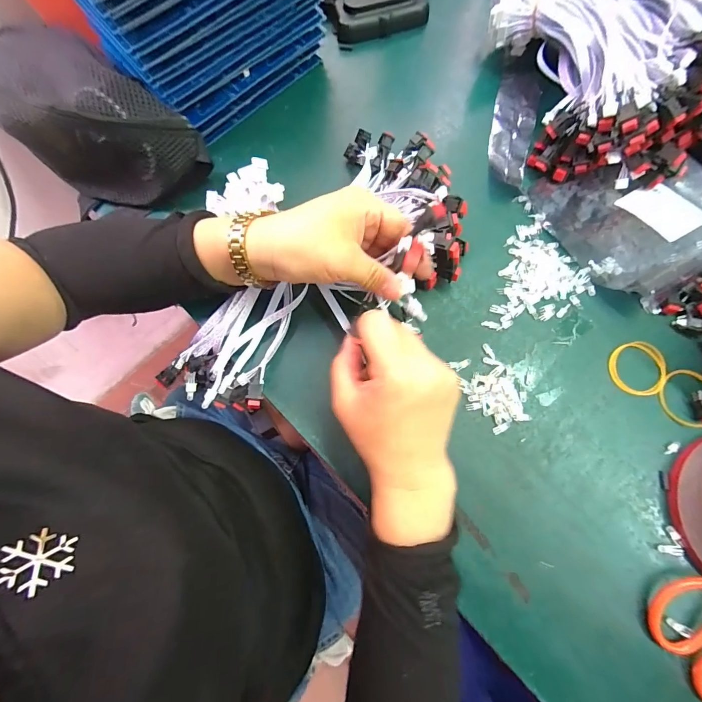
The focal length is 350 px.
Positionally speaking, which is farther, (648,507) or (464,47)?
(464,47)

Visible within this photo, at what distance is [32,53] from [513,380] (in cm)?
53.4

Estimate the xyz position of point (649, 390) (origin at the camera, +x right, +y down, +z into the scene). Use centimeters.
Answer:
(25.6, 3.4, 29.3)

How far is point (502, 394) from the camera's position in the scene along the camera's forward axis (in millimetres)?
294

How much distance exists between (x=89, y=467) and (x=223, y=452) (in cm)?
17.7

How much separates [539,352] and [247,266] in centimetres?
25.7

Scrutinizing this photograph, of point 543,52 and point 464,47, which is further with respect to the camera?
point 464,47

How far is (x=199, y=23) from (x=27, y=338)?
1.038 ft

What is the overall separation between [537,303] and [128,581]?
348 millimetres

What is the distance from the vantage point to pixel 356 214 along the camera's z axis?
0.791 ft

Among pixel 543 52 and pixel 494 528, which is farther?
pixel 543 52

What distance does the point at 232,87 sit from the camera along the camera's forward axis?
1.170ft

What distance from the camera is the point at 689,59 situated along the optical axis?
26.8 cm

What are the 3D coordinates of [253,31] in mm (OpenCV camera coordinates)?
(-95, -313, 336)

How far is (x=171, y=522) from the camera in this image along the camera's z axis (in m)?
0.20

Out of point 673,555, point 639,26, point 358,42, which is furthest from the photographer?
point 358,42

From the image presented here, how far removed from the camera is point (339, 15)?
39.4 centimetres

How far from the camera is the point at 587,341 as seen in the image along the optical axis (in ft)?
1.01

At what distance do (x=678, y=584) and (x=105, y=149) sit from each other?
58.8cm

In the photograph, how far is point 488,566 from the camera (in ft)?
0.88

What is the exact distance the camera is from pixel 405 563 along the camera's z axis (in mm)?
217

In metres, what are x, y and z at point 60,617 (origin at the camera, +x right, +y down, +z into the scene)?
(-0.121, 0.111, 0.148)

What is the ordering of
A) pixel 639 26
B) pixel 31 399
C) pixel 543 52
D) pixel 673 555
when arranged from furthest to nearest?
pixel 543 52
pixel 639 26
pixel 673 555
pixel 31 399
